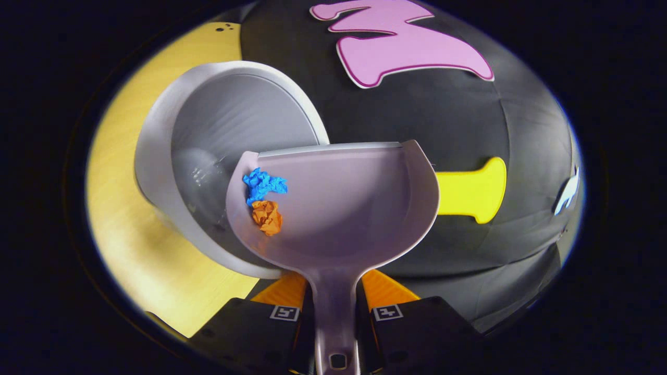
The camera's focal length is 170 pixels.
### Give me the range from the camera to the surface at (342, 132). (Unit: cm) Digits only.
33.3

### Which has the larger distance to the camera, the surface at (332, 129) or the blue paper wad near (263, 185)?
surface at (332, 129)

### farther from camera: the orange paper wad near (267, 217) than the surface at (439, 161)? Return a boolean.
False

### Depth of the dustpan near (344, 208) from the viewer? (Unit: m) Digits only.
0.158

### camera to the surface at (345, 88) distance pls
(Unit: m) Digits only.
0.283

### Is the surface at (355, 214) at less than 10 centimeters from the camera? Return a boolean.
False

